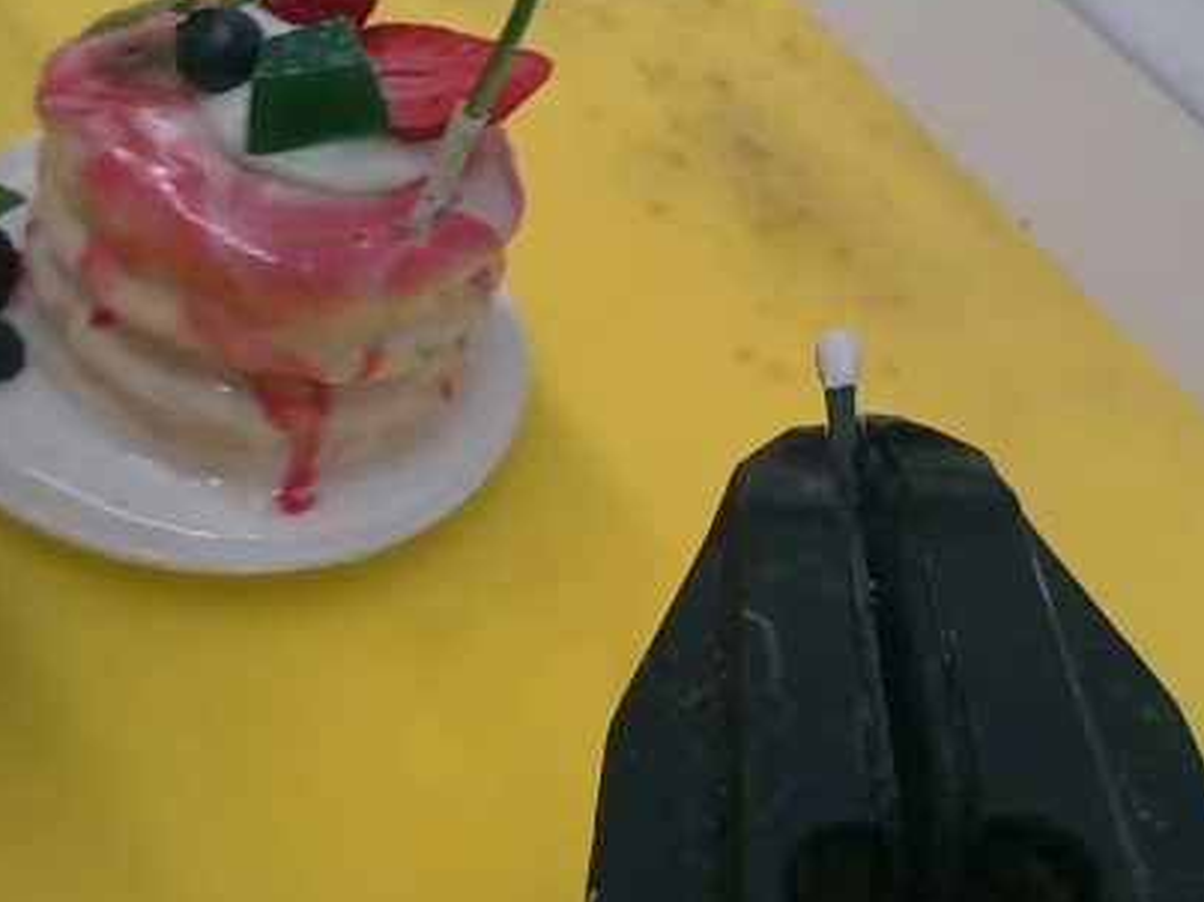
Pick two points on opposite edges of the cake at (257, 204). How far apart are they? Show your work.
Real size ≈ 8.5 cm
Opposite edges: (39, 88), (482, 324)
Apparent size = √((482 - 39)² + (324 - 88)²) = 502 px
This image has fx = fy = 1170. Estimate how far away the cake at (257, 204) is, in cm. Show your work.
Depth = focal length × real size / apparent size = 1170 × 8.5 / 502 = 19.8 cm
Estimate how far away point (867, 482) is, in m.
0.086
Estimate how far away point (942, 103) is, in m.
0.526
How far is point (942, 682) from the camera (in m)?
0.066
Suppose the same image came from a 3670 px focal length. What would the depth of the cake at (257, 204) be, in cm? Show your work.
Depth = focal length × real size / apparent size = 3670 × 8.5 / 502 = 62.1 cm
